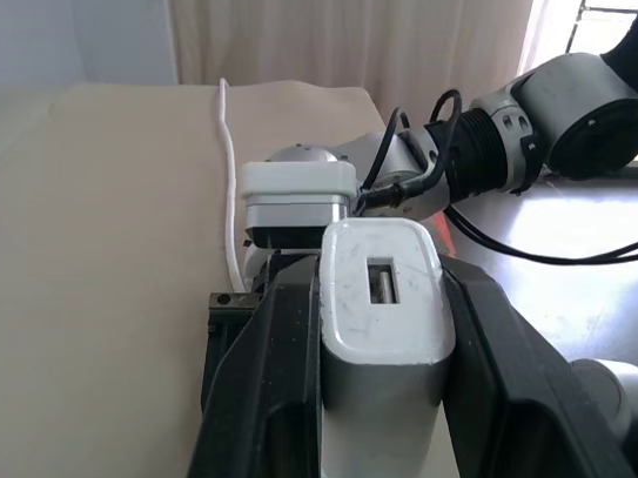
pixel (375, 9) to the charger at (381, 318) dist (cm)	159.4
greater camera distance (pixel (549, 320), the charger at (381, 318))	pixel (549, 320)
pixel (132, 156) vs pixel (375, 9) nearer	pixel (132, 156)
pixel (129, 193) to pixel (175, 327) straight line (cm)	17.4
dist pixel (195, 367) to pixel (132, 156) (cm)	28.2
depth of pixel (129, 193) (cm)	40.4
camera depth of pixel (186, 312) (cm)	28.9
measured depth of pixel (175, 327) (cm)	27.9
